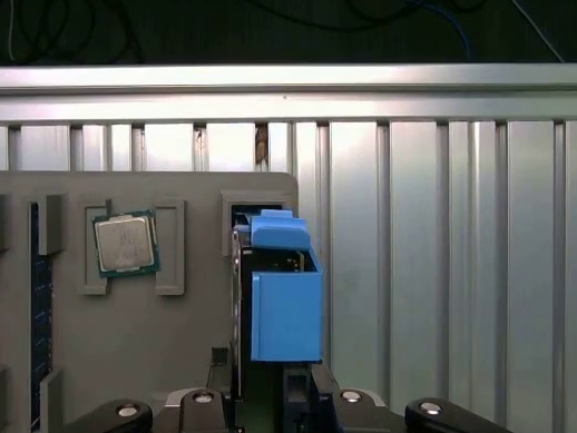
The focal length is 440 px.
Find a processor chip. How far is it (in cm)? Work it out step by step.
Position in the image: (127, 252)
Opposite edges: (123, 214), (129, 274)
Size in the image = √((129 - 123)² + (274 - 214)²) = 60 px
True size ≈ 3.6 cm
Depth = focal length × true size / size in the image = 440 × 3.6 / 60 = 26.4 cm
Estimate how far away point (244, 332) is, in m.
0.125
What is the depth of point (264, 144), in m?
0.288
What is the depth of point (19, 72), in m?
0.280
